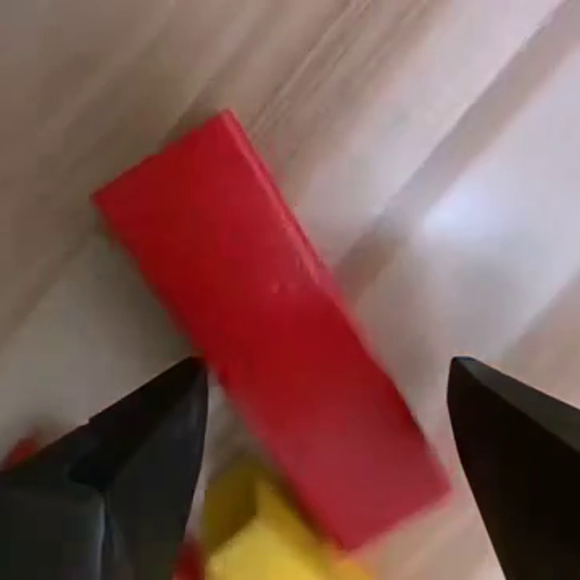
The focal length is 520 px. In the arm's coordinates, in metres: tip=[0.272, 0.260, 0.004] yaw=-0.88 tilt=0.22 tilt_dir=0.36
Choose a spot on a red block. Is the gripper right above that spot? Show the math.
Red block: pixel (266, 421)
Going straight down, the gripper lands at: (326, 381)
Error right in the image ≈ -0.013 m
Error up in the image ≈ -0.006 m
Image right, in the arm's axes = (cos(yaw), sin(yaw)) = (cos(-0.88), sin(-0.88)) = (0.637, -0.771)
Image up, in the arm's axes = (-sin(yaw), cos(yaw)) = (0.771, 0.637)
Move = error right * image right + error up * image up = -0.013 * (0.637, -0.771) + (-0.006) * (0.771, 0.637) = (-0.013, 0.006) m
New position = tip + move = (0.272, 0.260) + (-0.013, 0.006) = (0.259, 0.266) m
Length of the move = sqrt((-0.013)^2 + 0.006^2) = 0.014 m
Lined up (within 0.02 m)? 0.014 < 0.02, so yes
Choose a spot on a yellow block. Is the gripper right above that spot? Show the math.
Yellow block: pixel (269, 532)
Going straight down, the gripper lands at: (326, 381)
Error right in the image ≈ -0.013 m
Error up in the image ≈ -0.025 m
Image right, in the arm's axes = (cos(yaw), sin(yaw)) = (cos(-0.88), sin(-0.88)) = (0.637, -0.771)
Image up, in the arm's axes = (-sin(yaw), cos(yaw)) = (0.771, 0.637)
Move = error right * image right + error up * image up = -0.013 * (0.637, -0.771) + (-0.025) * (0.771, 0.637) = (-0.028, -0.006) m
New position = tip + move = (0.272, 0.260) + (-0.028, -0.006) = (0.244, 0.254) m
Length of the move = sqrt((-0.028)^2 + (-0.006)^2) = 0.029 m
Lined up (within 0.02 m)? 0.029 >= 0.02, so no
